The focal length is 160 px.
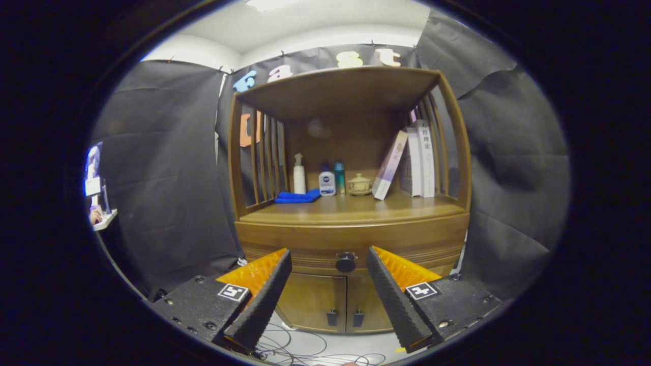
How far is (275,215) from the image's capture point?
0.389 m

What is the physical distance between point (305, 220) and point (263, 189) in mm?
248

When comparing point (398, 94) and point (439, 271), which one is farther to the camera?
point (398, 94)

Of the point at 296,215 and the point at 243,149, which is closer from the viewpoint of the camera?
the point at 296,215

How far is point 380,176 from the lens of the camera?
51.0cm

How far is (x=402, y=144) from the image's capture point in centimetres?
43.6

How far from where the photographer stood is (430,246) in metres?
0.269

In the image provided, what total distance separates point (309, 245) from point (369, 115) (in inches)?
23.43

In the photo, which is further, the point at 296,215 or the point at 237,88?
the point at 237,88

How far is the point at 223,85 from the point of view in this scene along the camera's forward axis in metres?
0.960

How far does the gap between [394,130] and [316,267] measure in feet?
2.023

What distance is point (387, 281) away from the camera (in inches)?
3.34

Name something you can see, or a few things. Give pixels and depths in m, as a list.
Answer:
- round dark knob (346, 262): 0.262 m
- small lidded cup (359, 185): 0.561 m
- worktop (351, 208): 0.409 m
- blue cloth (297, 196): 0.531 m
- cabinet (351, 284): 0.297 m

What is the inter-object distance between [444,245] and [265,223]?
400 millimetres

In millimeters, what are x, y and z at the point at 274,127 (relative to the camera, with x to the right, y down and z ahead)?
(-216, -258, 577)

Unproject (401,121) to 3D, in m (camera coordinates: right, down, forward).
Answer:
(0.297, -0.307, 0.586)

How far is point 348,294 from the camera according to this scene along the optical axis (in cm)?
30.1

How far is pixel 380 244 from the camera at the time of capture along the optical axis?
11.34 inches
